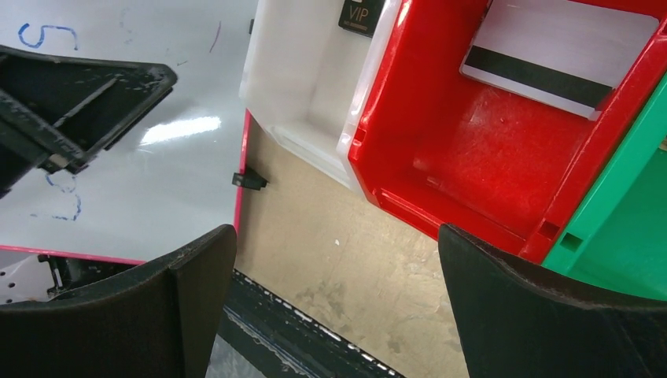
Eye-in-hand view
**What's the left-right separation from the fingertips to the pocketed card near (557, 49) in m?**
Right by 0.128 metres

